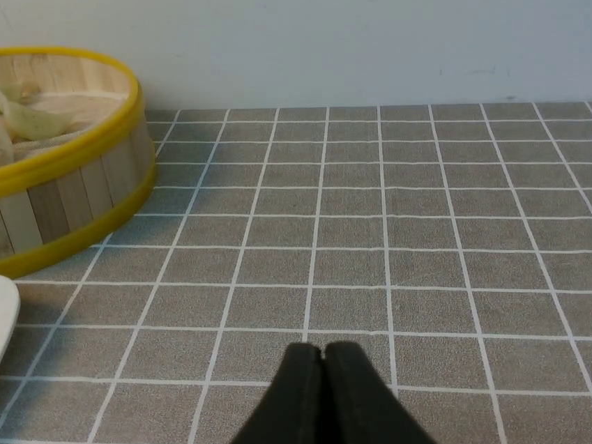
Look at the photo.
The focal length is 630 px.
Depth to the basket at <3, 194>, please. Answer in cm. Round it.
37 centimeters
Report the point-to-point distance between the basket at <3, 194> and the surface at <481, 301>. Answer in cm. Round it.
28 centimeters
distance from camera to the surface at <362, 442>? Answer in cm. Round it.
8 centimeters
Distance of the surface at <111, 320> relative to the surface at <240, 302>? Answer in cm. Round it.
7 centimeters
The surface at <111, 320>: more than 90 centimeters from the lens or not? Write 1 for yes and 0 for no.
0
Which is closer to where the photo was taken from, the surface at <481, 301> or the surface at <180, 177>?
the surface at <481, 301>
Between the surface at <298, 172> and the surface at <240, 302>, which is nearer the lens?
the surface at <240, 302>
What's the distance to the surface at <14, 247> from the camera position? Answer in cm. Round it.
39 centimeters
